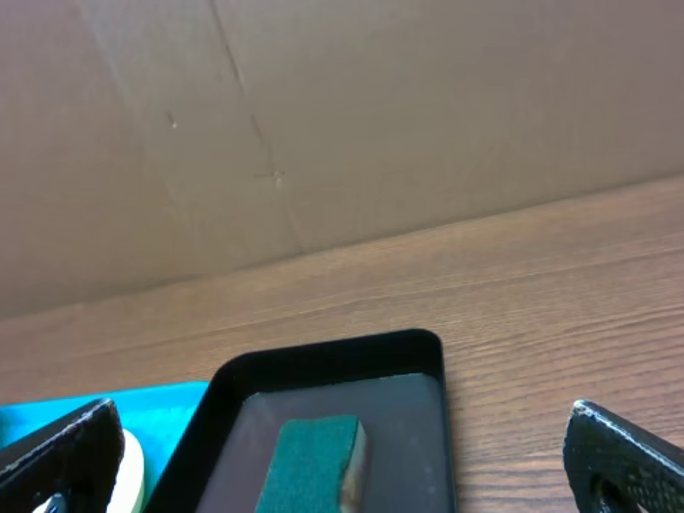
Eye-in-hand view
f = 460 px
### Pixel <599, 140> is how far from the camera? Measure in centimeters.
~54.7 centimeters.

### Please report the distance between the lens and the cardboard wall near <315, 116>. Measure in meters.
~0.564 meters.

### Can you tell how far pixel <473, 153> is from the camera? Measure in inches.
~22.3 inches.

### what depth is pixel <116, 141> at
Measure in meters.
~0.605 meters.

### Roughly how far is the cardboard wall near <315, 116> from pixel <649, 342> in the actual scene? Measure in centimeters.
~41.5 centimeters.

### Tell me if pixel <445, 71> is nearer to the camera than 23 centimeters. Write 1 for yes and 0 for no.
0

